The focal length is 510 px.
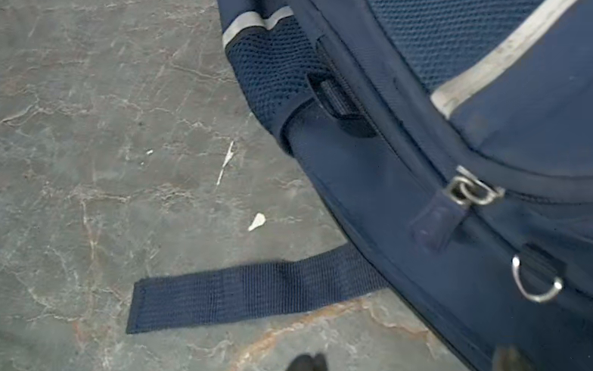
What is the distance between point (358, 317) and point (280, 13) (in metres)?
0.150

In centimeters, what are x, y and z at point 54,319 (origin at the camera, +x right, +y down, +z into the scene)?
(-13.0, 6.5, 34.1)

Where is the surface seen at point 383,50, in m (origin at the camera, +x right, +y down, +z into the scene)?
(0.027, -0.039, 0.153)

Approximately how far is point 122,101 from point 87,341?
14.3cm

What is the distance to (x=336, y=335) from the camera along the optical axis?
0.253m

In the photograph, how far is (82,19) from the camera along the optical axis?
438 mm

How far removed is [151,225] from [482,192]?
0.238 meters

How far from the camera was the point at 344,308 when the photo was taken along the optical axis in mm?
255

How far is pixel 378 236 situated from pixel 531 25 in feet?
0.351

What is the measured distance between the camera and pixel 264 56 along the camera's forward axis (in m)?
0.265

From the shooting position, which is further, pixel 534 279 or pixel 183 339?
pixel 183 339

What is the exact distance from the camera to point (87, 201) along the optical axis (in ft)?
1.189

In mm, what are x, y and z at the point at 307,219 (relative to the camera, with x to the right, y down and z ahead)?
(8, 15, 280)

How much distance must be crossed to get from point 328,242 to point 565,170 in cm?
16.7

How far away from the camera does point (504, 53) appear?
124mm

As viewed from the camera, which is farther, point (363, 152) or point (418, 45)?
point (363, 152)

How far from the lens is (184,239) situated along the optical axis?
1.032ft

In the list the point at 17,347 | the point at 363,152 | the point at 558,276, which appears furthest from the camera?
the point at 17,347

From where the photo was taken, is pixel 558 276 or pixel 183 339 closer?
pixel 558 276

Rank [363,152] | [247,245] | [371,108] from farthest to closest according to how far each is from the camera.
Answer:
[247,245] → [363,152] → [371,108]

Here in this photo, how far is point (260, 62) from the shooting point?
26.4 centimetres

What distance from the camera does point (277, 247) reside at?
0.930ft

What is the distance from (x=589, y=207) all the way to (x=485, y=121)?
0.032 meters
